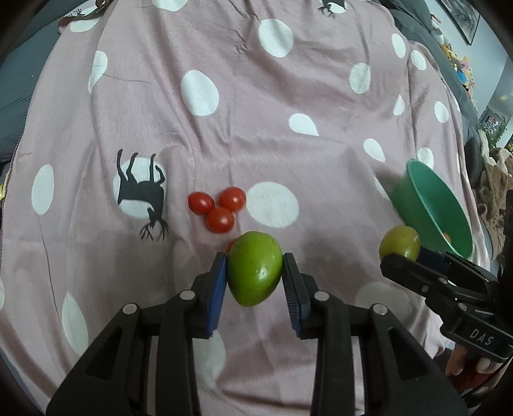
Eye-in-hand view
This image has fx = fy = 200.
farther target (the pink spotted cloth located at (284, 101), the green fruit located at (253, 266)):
The pink spotted cloth.
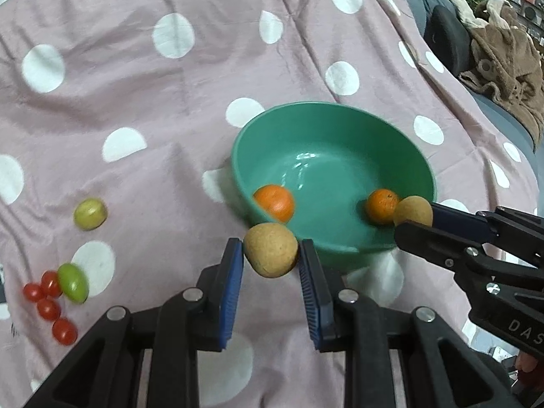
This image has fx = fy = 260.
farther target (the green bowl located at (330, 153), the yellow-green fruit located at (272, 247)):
The green bowl.
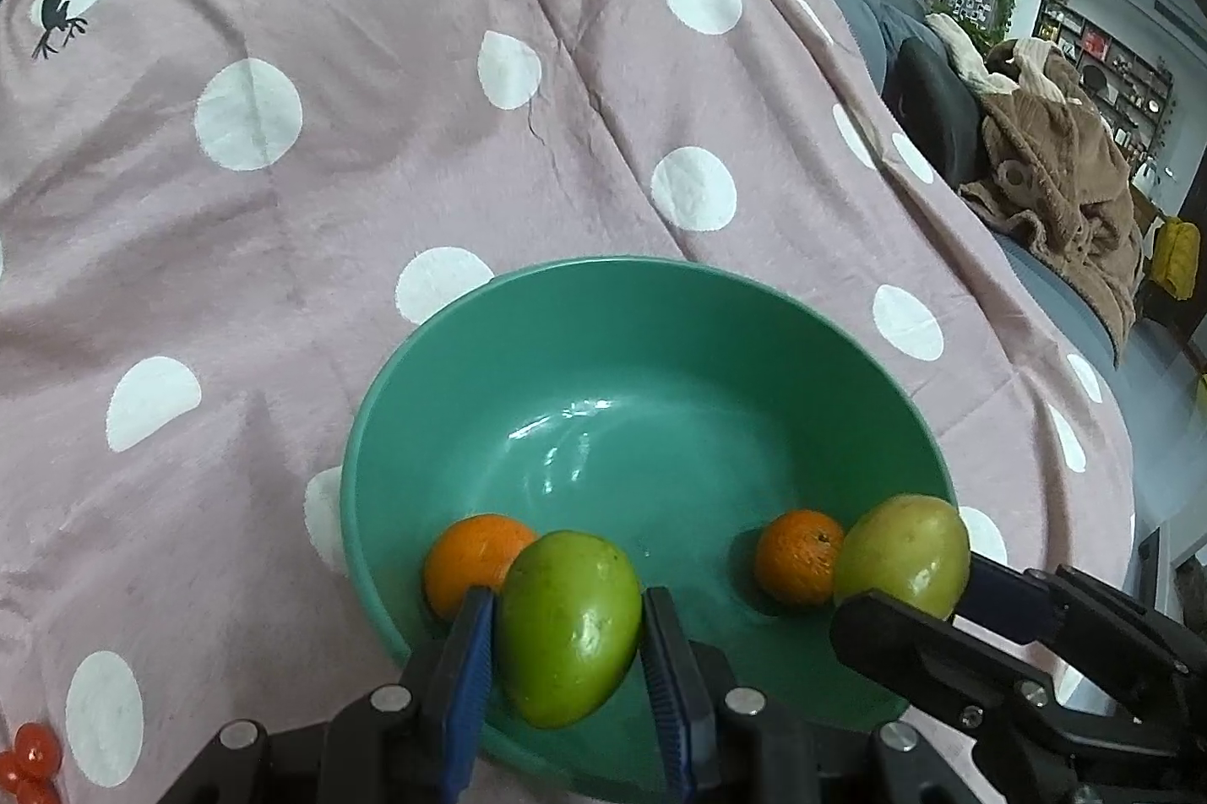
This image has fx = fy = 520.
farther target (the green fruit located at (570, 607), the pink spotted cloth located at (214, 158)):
The pink spotted cloth.
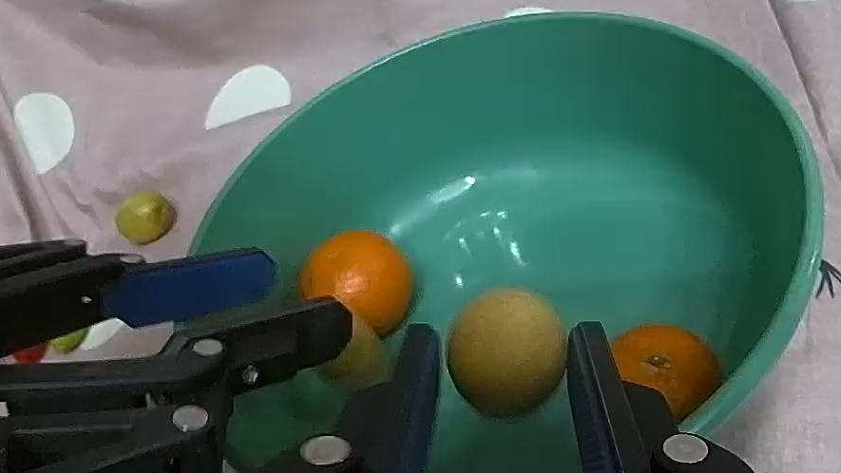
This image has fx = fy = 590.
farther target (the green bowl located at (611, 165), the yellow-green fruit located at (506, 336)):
The green bowl.
